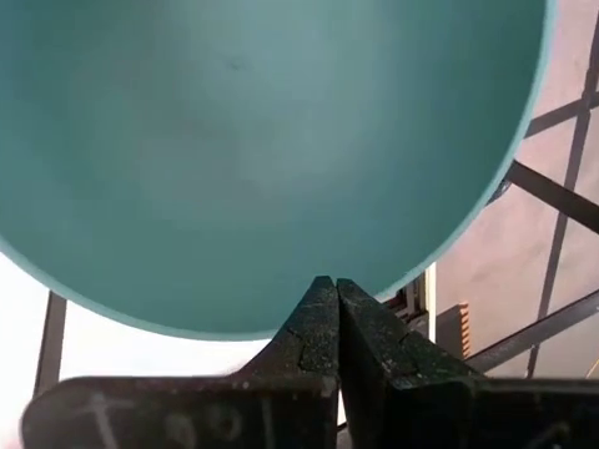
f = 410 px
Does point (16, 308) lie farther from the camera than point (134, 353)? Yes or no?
no
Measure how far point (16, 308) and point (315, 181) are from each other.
20 centimetres
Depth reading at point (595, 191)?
184 centimetres
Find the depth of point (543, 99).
142 centimetres
